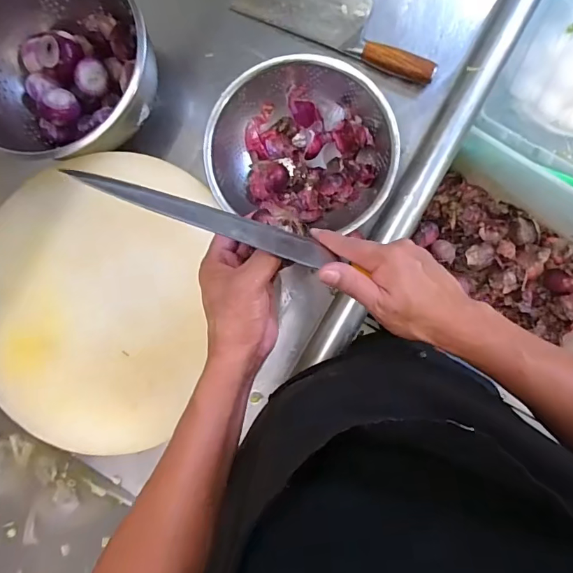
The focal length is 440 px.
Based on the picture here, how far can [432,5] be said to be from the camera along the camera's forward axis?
1.874 feet

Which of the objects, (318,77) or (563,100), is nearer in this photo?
(318,77)

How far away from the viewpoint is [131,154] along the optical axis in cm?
55.9

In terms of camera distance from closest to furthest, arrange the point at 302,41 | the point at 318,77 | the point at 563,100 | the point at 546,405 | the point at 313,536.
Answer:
the point at 313,536 → the point at 546,405 → the point at 318,77 → the point at 302,41 → the point at 563,100

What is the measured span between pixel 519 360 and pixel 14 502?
0.717 meters

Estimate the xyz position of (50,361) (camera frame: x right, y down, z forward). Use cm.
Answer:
(-29.2, 8.9, 57.9)

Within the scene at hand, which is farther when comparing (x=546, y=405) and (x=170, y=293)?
(x=170, y=293)

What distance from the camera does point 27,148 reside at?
0.608 m

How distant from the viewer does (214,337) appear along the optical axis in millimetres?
382

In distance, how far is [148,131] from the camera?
2.172 feet

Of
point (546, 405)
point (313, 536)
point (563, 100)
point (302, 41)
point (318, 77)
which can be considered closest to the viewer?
point (313, 536)

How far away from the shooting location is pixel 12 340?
0.580 m

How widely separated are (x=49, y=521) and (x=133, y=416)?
9.65 inches

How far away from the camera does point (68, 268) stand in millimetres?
578

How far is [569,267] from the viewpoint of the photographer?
0.736 metres

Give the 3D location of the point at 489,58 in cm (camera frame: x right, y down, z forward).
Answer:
(26.6, -30.0, 53.9)

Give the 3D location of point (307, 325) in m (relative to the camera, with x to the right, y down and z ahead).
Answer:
(0.031, 0.051, 0.624)

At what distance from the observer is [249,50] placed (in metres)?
0.632

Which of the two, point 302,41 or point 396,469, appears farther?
point 302,41

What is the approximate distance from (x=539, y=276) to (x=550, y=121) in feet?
0.874

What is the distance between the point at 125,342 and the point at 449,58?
57.2 centimetres

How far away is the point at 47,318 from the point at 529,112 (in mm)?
786

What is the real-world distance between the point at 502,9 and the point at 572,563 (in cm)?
62.0
